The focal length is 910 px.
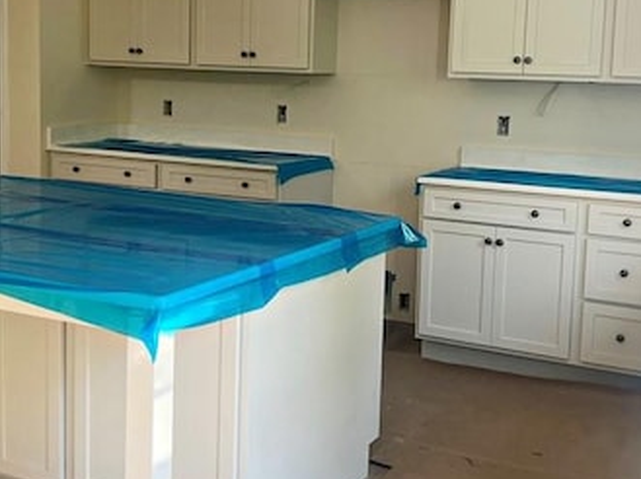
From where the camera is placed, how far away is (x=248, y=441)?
2409 mm

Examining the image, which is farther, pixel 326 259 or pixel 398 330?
pixel 398 330

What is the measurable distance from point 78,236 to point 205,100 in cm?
291

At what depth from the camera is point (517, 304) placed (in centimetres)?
415

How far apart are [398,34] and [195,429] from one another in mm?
2882

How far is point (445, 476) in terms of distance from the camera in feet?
10.4

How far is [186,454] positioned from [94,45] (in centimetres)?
337

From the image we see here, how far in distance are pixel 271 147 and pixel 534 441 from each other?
7.75 ft

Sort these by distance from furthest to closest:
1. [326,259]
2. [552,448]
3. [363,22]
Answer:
[363,22]
[552,448]
[326,259]

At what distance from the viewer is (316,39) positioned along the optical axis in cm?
470

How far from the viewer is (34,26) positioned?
16.2ft

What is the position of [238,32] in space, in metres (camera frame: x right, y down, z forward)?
(-0.44, -1.12, 4.83)

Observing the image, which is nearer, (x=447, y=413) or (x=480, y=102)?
(x=447, y=413)

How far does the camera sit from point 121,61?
516 cm

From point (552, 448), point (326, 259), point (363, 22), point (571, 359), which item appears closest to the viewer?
point (326, 259)

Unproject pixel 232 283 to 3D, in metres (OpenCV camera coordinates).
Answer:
(-0.21, 0.10, 2.16)

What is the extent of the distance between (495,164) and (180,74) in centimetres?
200

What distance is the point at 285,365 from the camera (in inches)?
100

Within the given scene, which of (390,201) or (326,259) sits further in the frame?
(390,201)

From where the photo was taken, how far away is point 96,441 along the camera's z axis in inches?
102

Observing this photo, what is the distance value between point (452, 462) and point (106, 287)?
1721mm

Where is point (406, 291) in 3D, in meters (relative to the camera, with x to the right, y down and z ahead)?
(0.46, 0.27, 4.97)

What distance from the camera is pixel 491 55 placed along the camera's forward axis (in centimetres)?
424
